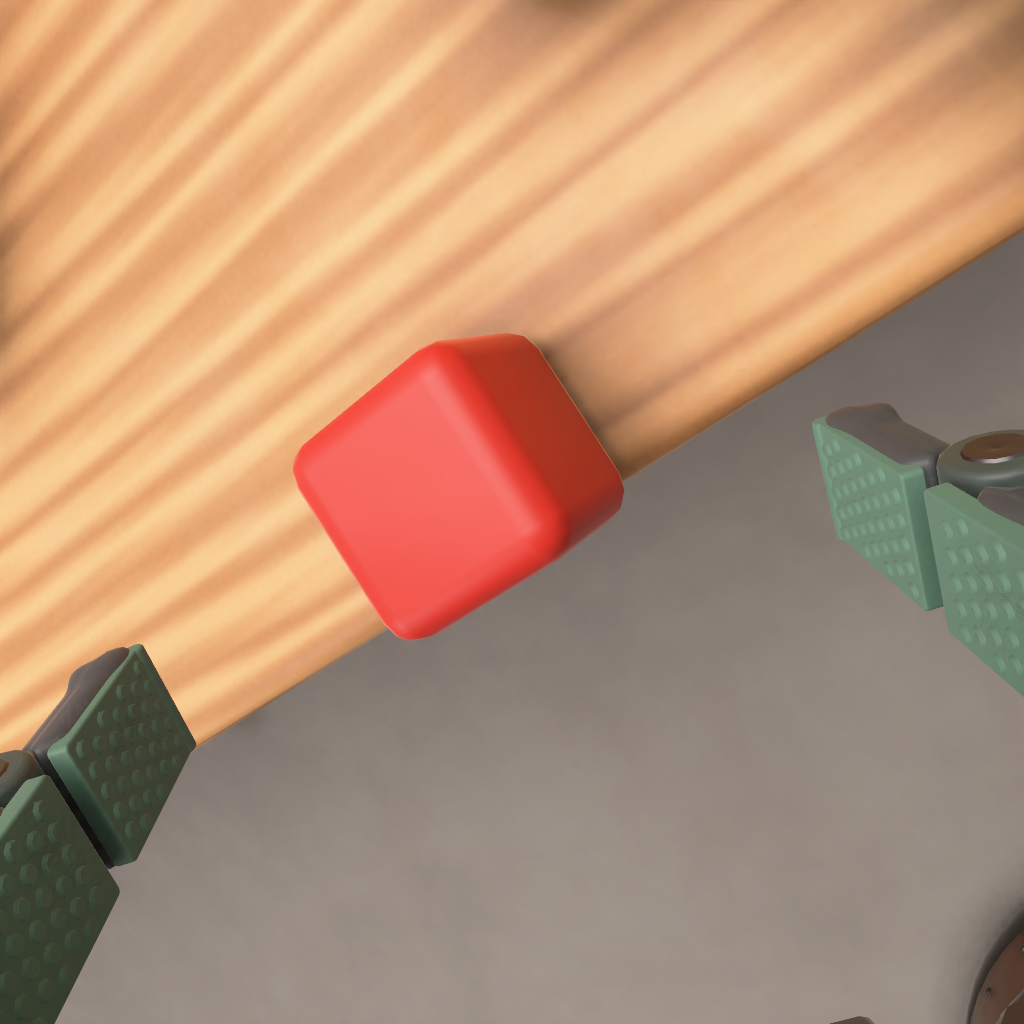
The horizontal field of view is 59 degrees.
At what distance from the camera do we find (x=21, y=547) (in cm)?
30.3

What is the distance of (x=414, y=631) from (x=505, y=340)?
0.214 feet

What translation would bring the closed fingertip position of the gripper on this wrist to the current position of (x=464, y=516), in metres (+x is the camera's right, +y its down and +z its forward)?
(-0.005, -0.015, 0.007)

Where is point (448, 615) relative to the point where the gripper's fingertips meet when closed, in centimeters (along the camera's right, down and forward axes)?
(-0.9, 0.5, 1.7)

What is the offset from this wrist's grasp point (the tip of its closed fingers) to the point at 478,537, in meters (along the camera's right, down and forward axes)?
(-0.002, -0.011, 0.007)

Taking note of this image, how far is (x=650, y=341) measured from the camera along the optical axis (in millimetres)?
205

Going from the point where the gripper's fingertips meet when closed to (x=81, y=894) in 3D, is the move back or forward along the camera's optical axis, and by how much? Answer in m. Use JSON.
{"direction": "back", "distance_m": 0.035}

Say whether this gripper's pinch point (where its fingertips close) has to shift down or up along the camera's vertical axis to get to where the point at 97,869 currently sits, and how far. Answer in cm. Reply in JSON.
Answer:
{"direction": "down", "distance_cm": 3.9}

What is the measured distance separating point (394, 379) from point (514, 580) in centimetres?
4.6

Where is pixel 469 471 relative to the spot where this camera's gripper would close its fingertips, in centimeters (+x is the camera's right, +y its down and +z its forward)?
(-0.4, -2.4, 0.4)

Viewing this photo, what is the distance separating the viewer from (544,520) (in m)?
0.172

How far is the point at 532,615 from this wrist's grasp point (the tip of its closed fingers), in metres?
0.891

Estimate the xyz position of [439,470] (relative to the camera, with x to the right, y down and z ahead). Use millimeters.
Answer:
(-14, -8, 176)

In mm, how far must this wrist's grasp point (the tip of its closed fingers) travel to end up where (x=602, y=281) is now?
81

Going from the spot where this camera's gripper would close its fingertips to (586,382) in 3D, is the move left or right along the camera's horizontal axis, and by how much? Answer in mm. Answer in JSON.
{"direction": "right", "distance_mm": 21}

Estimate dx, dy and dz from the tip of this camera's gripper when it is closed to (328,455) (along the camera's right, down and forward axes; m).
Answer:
(-0.033, -0.027, 0.017)

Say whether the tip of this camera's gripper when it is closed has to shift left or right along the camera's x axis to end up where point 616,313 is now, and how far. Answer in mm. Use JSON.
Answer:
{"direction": "right", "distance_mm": 28}

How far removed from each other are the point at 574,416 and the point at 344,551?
59 mm

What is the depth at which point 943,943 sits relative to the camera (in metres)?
0.948

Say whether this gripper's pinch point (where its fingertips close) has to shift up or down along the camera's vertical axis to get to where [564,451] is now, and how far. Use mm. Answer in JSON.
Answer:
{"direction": "up", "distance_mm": 28}
